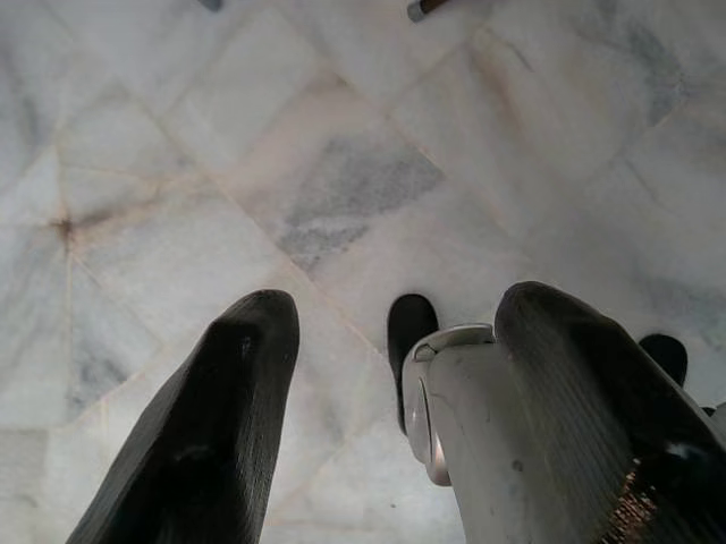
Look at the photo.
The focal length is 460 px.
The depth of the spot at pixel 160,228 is 71.0 centimetres.
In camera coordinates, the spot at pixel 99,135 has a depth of 73.4 centimetres.
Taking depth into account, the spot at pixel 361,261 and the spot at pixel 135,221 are 35.8 centimetres apart.
